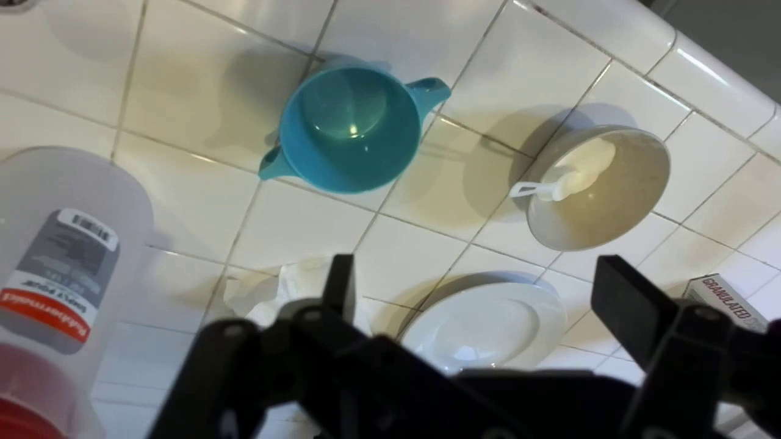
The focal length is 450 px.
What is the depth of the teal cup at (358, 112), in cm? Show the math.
Physical size ≈ 9.7 cm
Edges: (341, 193), (369, 65)
Apparent size = sqrt((369 - 341)^2 + (193 - 65)^2) = 131 px
Distance from the camera = focal length * physical size / apparent size = 450 * 9.7 / 131 = 33.3 cm
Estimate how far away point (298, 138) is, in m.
0.32
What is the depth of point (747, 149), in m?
0.45
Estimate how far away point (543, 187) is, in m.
0.36
